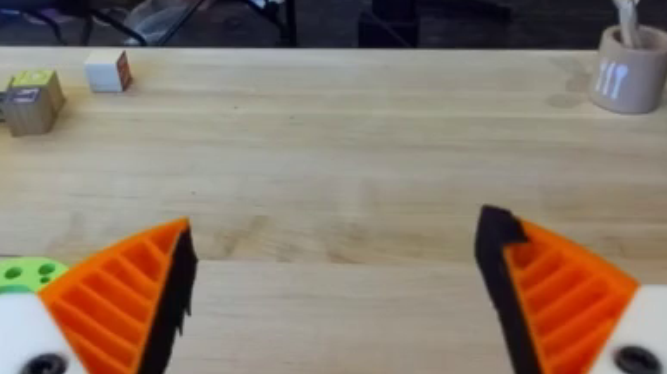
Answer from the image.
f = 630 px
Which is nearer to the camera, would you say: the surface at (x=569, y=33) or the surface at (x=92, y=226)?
Comparing the surface at (x=569, y=33) with the surface at (x=92, y=226), the nearer to the camera is the surface at (x=92, y=226).
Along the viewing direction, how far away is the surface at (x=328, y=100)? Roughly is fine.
Along the camera's viewing axis, the surface at (x=328, y=100) is 55 centimeters out.
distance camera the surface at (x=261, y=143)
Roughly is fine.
From the lens, the surface at (x=261, y=143) is about 50 centimeters away.
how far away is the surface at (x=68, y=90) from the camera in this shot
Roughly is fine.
The depth of the surface at (x=68, y=90) is 56 centimeters.
